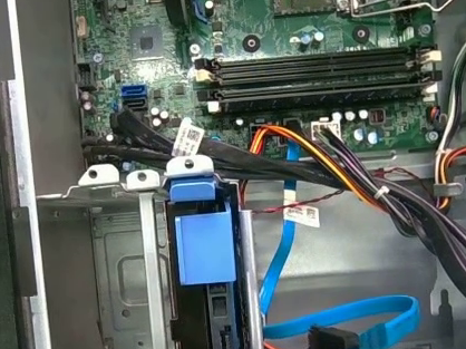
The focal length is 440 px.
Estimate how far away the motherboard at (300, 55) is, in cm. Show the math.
Real span ≈ 24.0 cm
Edges: (75, 55), (438, 55)
Span in the image = 438 - 75 = 363 px
Depth = focal length · real span / span in the image = 440 · 24.0 / 363 = 29.1 cm
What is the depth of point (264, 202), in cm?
31.7
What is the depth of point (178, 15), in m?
0.26
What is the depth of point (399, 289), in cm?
32.5
